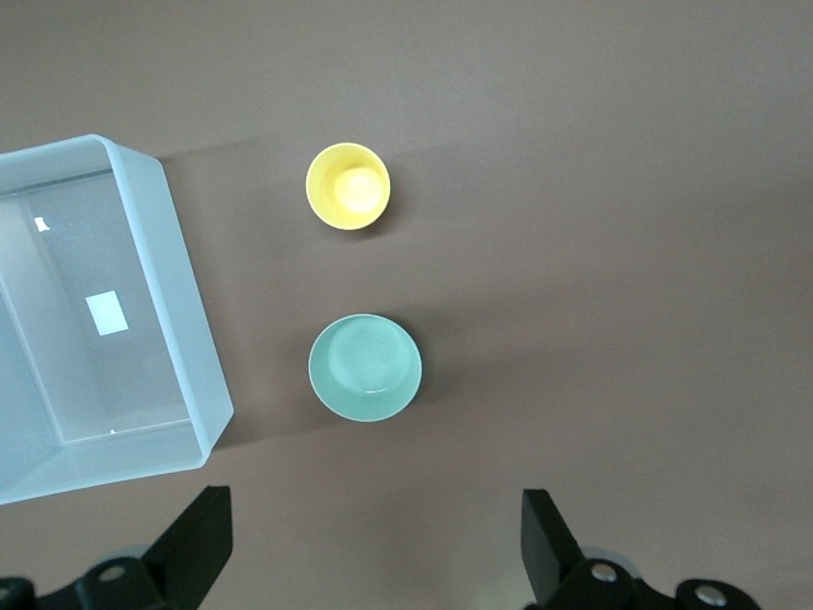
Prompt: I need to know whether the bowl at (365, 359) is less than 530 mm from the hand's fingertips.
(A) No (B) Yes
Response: B

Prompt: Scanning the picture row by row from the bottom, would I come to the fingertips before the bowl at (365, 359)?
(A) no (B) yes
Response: B

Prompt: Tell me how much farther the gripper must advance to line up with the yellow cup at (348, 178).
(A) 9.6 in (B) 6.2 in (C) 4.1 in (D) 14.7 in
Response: D

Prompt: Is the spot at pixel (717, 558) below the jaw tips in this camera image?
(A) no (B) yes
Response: B

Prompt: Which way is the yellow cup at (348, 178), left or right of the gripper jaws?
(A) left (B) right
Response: A

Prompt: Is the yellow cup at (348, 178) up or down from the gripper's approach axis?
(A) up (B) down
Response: A

